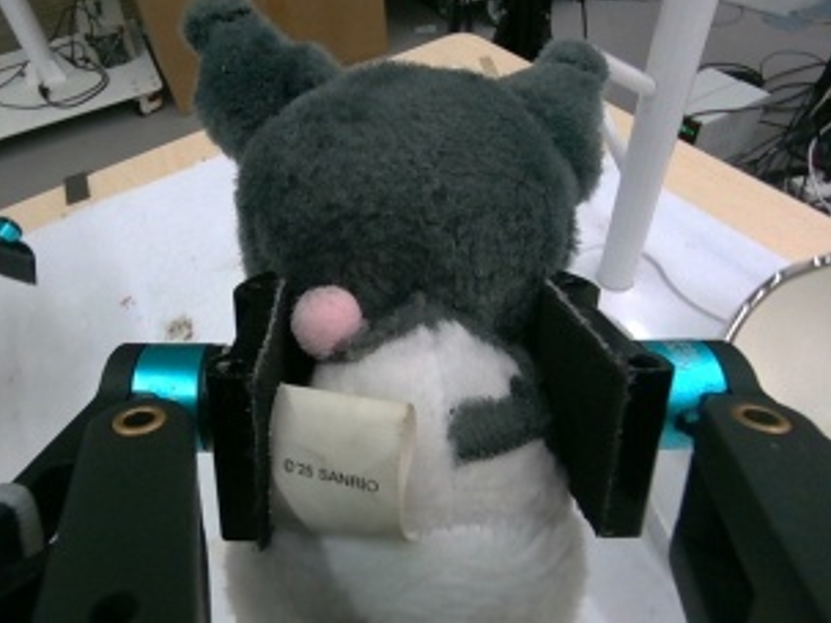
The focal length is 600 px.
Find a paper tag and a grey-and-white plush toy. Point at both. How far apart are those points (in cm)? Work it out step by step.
Paper tag: at (341, 435), depth ≈ 7.2 cm
Grey-and-white plush toy: at (399, 201), depth ≈ 7.9 cm
Offset across the image ≈ 3.0 cm
Depth offset = 7.9 − 7.2 = 0.7 cm
Straight-line distance = √(offset across the image² + depth offset²) = √(3.0² + 0.7²) = 3.1 cm
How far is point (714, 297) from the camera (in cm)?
34.3
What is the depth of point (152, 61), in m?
1.959
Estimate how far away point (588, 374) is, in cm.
7.7
